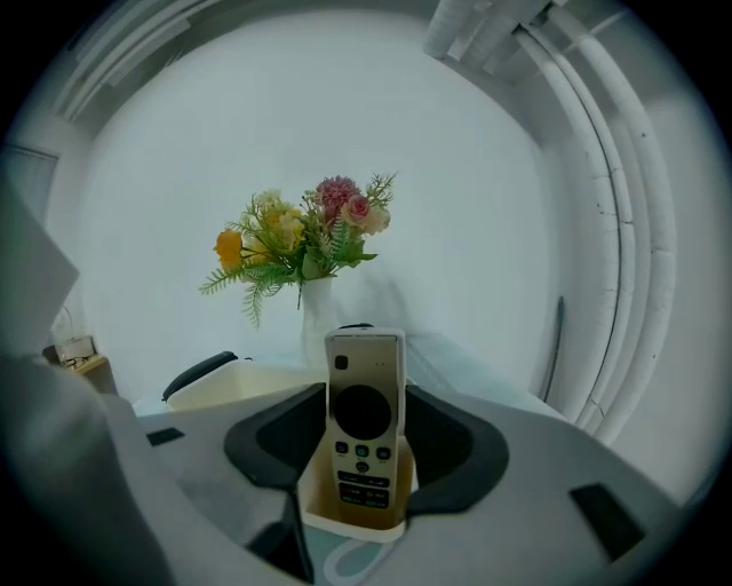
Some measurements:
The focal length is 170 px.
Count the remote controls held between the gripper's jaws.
There is one remote control between the jaws.

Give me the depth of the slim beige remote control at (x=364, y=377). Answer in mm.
100

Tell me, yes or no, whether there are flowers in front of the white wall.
Yes, there are flowers in front of the white wall.

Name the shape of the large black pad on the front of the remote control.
The large black pad is round.

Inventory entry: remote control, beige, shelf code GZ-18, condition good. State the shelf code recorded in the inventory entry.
The shelf code is GZ-18.

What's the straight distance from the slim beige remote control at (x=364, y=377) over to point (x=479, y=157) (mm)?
751

